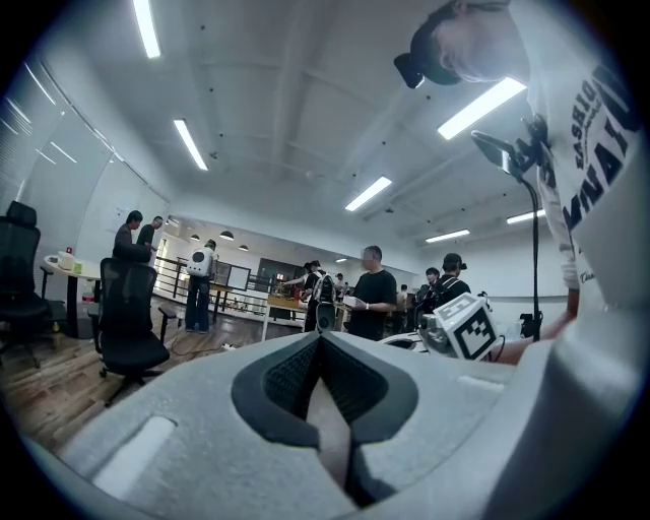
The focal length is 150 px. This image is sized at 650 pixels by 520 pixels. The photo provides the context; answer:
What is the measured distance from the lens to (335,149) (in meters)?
2.578

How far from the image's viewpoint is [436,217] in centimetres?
353.2

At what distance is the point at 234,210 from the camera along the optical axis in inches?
136.47

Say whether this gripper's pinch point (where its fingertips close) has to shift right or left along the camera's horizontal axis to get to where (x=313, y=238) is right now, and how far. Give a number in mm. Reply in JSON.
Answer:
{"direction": "left", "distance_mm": 264}

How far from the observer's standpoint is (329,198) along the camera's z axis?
13.983ft

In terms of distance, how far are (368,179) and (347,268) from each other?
4.006 m

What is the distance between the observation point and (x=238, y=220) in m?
3.482

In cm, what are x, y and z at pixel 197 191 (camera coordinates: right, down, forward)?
(-328.1, -175.0, 317.4)

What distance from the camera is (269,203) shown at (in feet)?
12.302

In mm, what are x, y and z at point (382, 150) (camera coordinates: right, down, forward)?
(1072, -1941, 2341)

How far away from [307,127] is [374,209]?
8.605ft

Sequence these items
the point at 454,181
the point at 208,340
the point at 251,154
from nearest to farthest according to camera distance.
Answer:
the point at 208,340 < the point at 454,181 < the point at 251,154

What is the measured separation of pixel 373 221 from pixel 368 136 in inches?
110.54

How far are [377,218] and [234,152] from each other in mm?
4199

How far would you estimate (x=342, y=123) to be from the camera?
6.623 ft

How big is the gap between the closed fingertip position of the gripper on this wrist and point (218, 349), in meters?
2.466

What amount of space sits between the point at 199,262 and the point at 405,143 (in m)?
3.798

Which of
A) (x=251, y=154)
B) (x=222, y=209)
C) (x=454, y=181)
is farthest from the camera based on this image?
(x=222, y=209)

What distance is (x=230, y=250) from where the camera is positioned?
6.049 metres

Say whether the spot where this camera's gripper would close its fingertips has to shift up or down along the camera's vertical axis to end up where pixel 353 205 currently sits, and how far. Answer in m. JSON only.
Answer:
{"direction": "up", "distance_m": 1.069}

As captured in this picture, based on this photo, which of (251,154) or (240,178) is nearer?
(251,154)

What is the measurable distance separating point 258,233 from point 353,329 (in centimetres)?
321.3

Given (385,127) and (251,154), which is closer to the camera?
(385,127)

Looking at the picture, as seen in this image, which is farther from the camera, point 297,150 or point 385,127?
point 297,150

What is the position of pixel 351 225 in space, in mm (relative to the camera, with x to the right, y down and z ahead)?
(851, -949, 4417)

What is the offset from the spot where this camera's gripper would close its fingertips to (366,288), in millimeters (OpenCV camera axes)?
(410, 246, 1330)

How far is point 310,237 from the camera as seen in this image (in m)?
4.005
